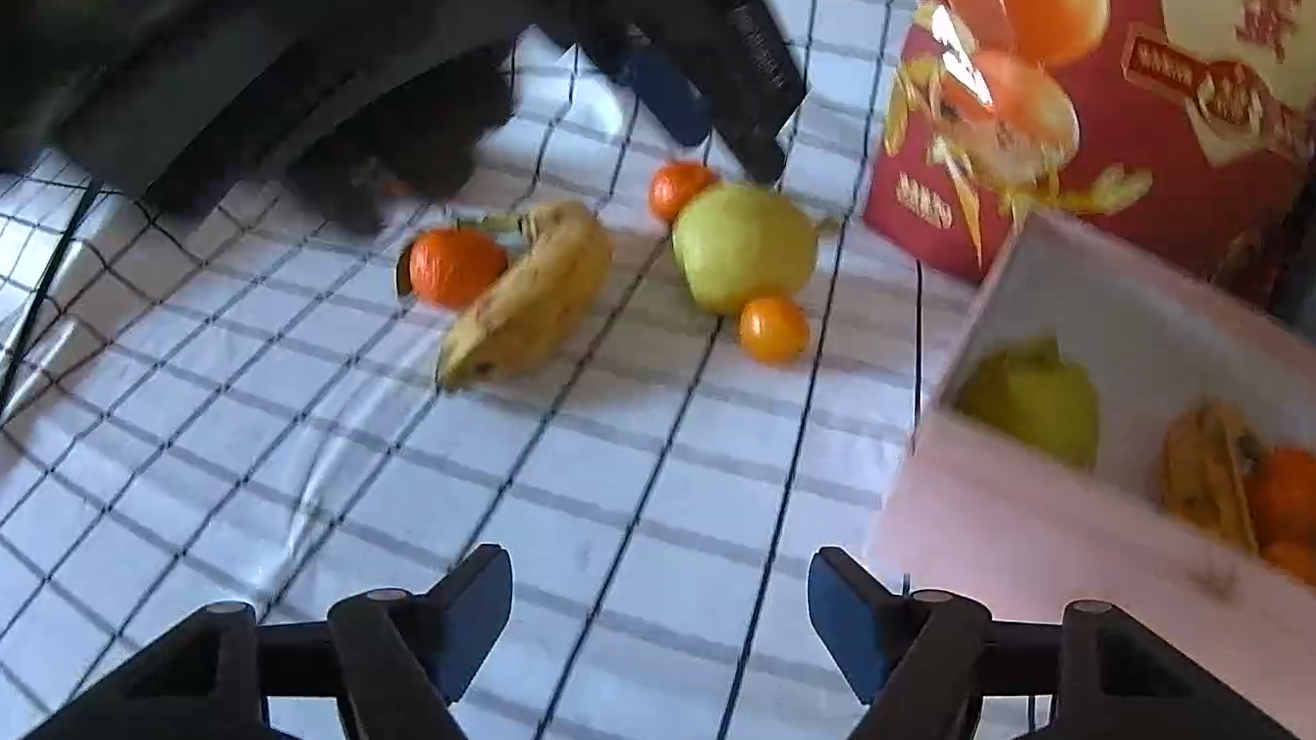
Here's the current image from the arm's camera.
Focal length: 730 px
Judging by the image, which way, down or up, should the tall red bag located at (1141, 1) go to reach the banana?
down
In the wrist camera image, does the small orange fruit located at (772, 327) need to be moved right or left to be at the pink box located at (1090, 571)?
right
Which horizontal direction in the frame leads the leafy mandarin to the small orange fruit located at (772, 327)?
right
